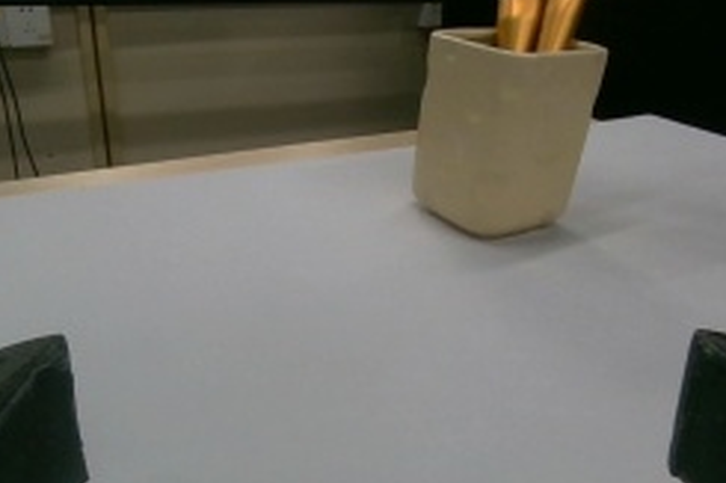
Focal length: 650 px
Check whether the width of the cup is under 6 cm. Answer yes or no.
No.
